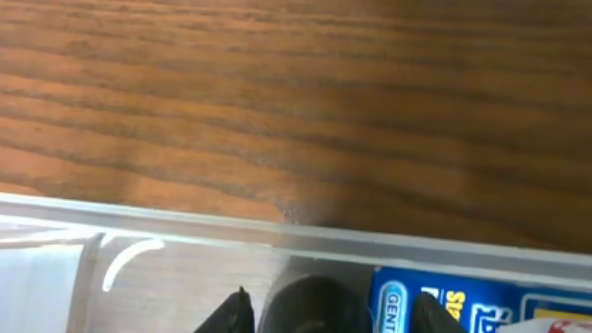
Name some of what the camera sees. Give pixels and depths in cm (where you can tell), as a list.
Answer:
- dark bottle [313, 319]
- blue package [478, 319]: 14.2 cm

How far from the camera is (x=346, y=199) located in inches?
7.35

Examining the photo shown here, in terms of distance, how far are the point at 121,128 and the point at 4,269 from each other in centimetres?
7.9

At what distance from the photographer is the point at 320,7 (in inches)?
7.79

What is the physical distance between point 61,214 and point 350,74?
13.8 cm

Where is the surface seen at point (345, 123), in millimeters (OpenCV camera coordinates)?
(21, -18, 190)

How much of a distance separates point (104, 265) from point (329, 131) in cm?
11.0

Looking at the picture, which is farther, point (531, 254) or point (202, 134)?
point (202, 134)

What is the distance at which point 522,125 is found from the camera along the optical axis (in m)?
0.18

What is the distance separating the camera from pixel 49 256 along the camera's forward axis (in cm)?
20.6

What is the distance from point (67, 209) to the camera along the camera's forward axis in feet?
0.68

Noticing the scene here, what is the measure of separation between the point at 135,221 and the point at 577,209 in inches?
7.03

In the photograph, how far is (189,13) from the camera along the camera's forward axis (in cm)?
20.8

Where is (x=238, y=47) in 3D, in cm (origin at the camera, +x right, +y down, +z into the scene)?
(-2.5, -5.2, 20.2)

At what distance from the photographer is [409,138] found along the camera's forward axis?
0.607ft

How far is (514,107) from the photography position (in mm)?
179

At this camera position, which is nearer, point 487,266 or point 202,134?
point 487,266

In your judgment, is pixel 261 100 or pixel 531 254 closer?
pixel 531 254
